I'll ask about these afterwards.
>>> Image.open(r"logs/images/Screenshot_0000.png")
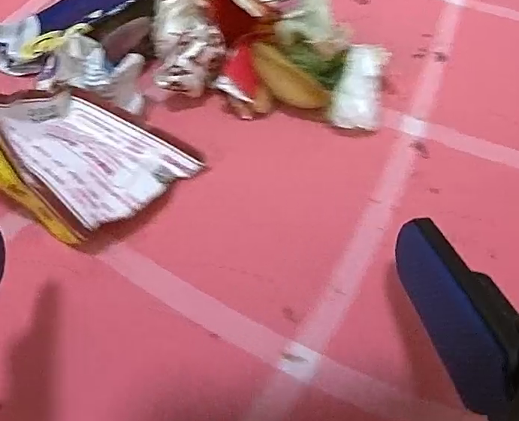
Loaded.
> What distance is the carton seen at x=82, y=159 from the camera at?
The depth is 13.7 centimeters.
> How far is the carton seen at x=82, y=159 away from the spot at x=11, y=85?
Somewhere around 8.9 centimeters.
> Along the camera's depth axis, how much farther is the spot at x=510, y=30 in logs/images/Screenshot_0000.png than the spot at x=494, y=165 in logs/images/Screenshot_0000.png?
Roughly 4.2 centimeters farther from the camera.
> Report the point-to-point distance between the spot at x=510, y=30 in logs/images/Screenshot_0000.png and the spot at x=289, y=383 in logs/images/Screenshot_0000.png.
About 19.4 centimeters apart.
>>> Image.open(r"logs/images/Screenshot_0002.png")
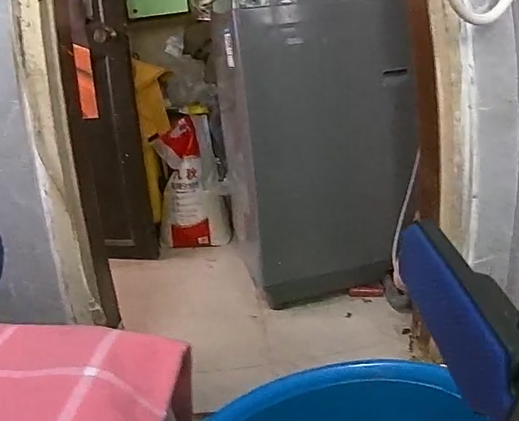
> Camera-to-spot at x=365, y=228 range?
120.1 centimeters or so.
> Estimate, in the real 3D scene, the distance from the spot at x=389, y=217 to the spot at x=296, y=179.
approx 28.5 centimeters
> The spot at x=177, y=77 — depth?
Close to 160.4 centimeters.
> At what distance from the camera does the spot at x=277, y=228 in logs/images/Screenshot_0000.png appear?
The spot at x=277, y=228 in logs/images/Screenshot_0000.png sits about 14.7 centimeters away.
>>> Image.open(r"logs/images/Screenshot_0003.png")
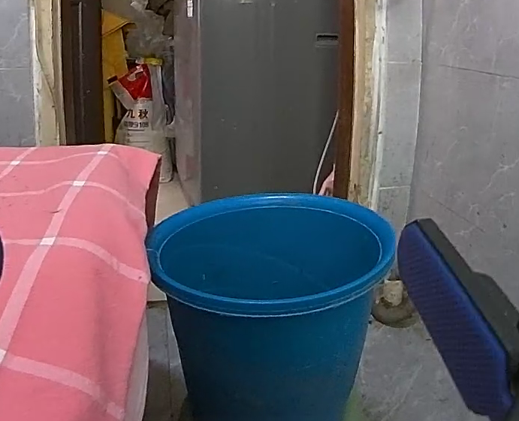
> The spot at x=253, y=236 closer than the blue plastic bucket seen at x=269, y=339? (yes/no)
no
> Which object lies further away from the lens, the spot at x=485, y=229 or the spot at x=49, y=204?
I'd go with the spot at x=485, y=229.
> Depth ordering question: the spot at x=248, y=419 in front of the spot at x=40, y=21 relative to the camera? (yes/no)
yes
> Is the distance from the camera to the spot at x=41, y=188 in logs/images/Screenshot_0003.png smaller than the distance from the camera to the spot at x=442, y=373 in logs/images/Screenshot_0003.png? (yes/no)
yes
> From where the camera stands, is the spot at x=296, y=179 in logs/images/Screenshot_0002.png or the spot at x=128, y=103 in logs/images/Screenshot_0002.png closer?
That's the spot at x=296, y=179 in logs/images/Screenshot_0002.png.
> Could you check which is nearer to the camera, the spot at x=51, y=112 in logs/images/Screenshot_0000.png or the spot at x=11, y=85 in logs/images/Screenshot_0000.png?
It looks like the spot at x=51, y=112 in logs/images/Screenshot_0000.png is nearer.
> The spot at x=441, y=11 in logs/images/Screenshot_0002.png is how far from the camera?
Looks like 69.7 centimeters.
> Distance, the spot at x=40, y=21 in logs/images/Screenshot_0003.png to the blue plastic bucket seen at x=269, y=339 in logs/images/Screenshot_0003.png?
It's about 75.7 centimeters.
